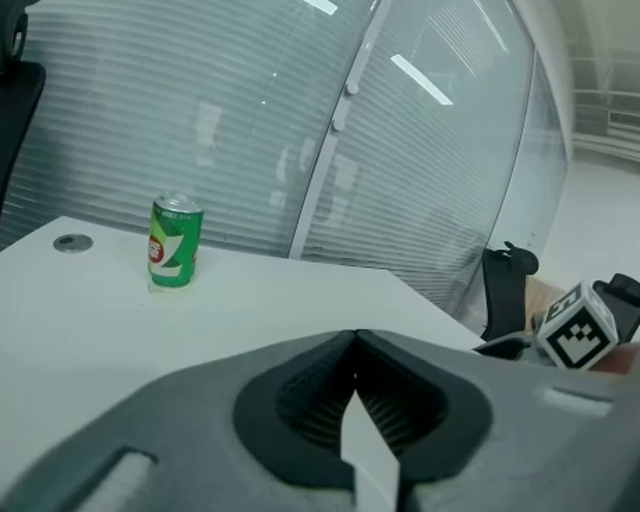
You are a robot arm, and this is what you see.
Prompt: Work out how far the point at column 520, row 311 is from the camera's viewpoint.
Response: 936 millimetres.

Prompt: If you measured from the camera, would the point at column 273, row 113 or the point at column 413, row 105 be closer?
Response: The point at column 273, row 113.

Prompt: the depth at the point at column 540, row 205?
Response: 1258 millimetres.

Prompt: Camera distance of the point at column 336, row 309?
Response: 352 millimetres.

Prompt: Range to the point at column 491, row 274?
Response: 890 millimetres.

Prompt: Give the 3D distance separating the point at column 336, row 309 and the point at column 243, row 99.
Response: 450 millimetres.

